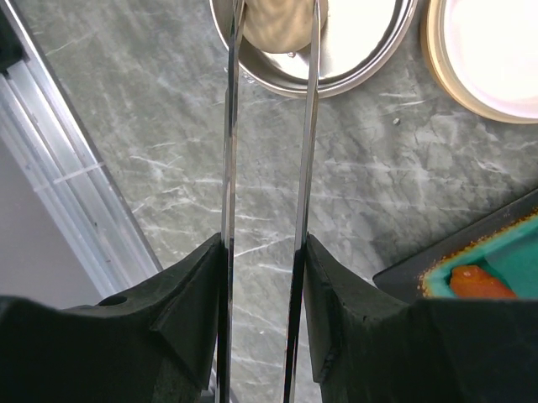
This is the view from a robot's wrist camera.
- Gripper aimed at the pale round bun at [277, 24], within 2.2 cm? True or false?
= false
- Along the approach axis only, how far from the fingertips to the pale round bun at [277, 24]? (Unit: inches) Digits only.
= 4.0
